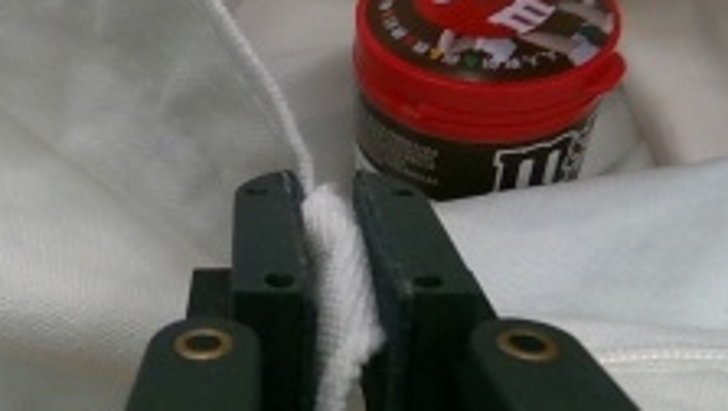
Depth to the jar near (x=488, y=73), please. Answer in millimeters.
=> around 166 millimeters
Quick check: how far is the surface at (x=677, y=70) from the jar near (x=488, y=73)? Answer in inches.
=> around 4.9 inches
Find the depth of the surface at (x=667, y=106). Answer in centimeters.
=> around 25.7 centimeters
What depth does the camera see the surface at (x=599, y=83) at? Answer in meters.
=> around 0.173 meters
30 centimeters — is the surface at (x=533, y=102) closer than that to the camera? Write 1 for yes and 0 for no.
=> 1
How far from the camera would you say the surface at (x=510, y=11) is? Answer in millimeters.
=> around 180 millimeters
